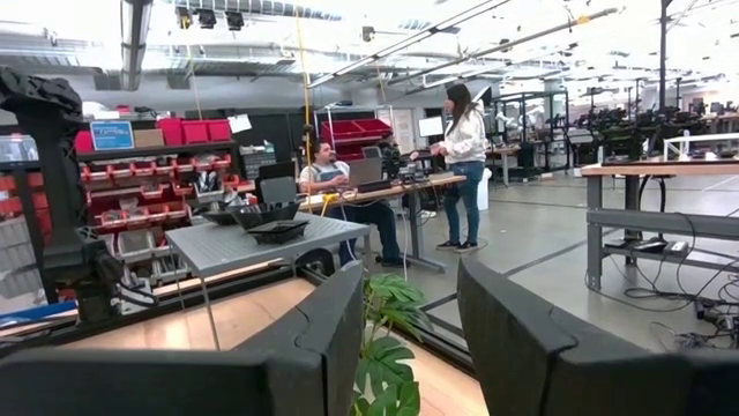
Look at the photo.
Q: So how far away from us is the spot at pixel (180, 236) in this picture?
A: 59.2 centimetres or so.
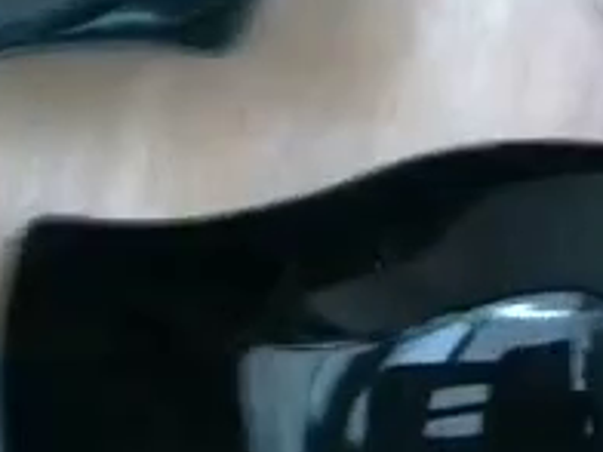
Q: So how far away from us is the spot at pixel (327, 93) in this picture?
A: 14.7 centimetres or so.
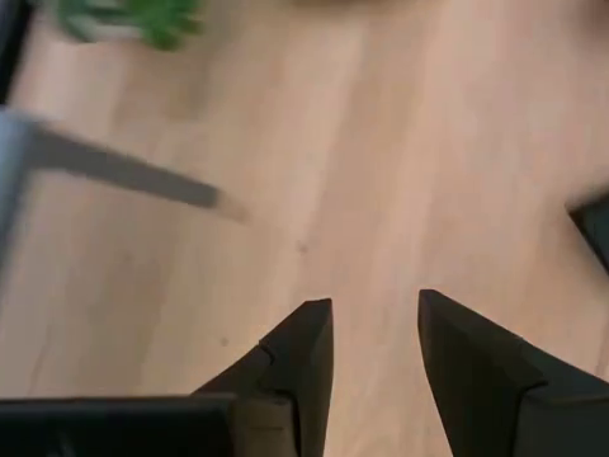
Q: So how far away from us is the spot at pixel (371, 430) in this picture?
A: 25.2 centimetres or so.
